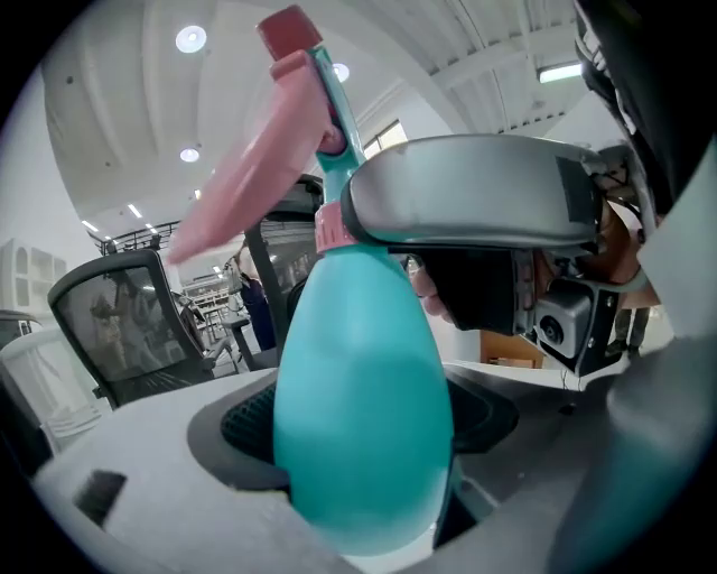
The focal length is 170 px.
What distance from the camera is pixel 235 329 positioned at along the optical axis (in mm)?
577

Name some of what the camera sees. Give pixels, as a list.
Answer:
- pink trigger (263, 168)

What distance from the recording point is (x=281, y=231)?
1.542 ft

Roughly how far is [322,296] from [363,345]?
3.1cm

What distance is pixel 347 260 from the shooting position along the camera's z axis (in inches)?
3.34

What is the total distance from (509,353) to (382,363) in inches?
48.75

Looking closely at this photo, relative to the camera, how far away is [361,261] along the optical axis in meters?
0.083

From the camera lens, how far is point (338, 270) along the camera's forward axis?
0.276 ft

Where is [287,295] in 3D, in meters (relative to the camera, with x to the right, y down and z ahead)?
(-0.230, 0.028, 0.522)

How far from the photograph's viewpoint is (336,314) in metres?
0.074

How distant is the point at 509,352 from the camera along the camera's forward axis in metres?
0.801

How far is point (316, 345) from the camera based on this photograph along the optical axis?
0.232ft

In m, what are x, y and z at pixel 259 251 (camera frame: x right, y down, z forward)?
(-0.269, -0.095, 0.416)

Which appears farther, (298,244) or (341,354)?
(298,244)

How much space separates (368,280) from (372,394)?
1.92 inches

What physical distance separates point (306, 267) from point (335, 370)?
1.797ft

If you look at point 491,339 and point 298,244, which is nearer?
point 298,244
